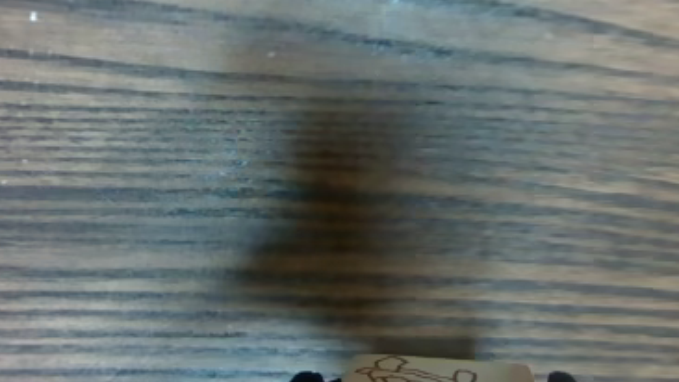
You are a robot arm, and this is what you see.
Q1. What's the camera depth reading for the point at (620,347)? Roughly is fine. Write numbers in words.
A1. One hundred twenty-three millimetres

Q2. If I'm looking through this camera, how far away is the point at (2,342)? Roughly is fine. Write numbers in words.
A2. One hundred twenty-two millimetres

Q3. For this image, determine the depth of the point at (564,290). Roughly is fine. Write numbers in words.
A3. One hundred twenty-one millimetres

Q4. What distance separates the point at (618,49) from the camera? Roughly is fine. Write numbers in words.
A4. One hundred fourteen millimetres

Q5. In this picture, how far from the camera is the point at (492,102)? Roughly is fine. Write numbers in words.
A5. One hundred sixteen millimetres

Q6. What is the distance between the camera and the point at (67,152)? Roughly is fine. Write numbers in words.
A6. One hundred seventeen millimetres

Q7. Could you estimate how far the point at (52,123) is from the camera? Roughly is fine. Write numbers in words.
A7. One hundred sixteen millimetres

